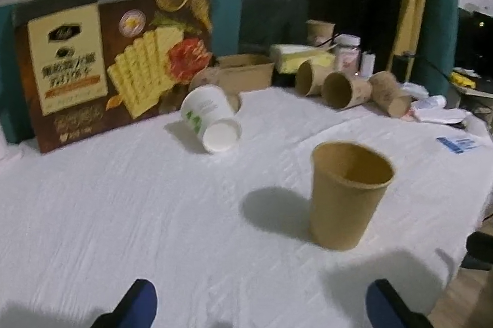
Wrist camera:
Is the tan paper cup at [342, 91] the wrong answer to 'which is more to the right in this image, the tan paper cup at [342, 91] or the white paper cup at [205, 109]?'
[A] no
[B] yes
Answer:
A
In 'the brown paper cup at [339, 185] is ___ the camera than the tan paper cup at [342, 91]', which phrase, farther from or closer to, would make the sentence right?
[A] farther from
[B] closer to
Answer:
B
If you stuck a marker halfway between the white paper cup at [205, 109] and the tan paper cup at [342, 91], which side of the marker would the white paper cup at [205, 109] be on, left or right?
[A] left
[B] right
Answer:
A
